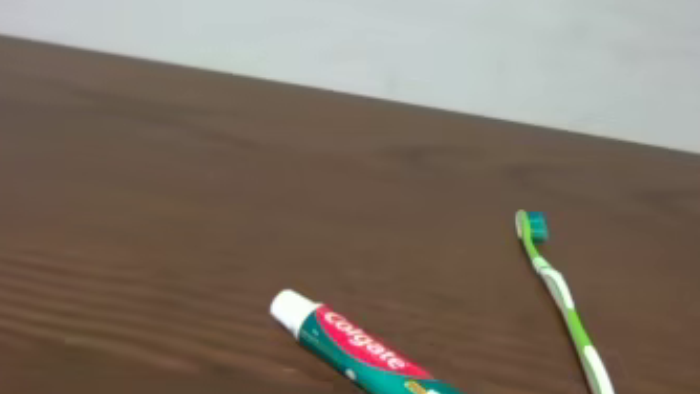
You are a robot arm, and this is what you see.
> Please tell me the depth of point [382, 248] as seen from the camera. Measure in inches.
16.8 in
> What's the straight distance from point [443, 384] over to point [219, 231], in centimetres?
18.2 cm
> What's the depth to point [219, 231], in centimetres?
42.9 cm
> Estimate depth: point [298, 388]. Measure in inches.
12.8 in
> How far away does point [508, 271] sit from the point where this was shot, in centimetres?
41.2 cm
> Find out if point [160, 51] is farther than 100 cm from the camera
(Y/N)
N
